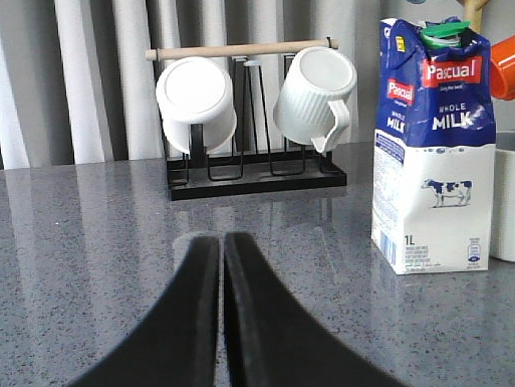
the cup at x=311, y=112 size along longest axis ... 11.9 cm
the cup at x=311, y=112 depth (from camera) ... 56.5 cm
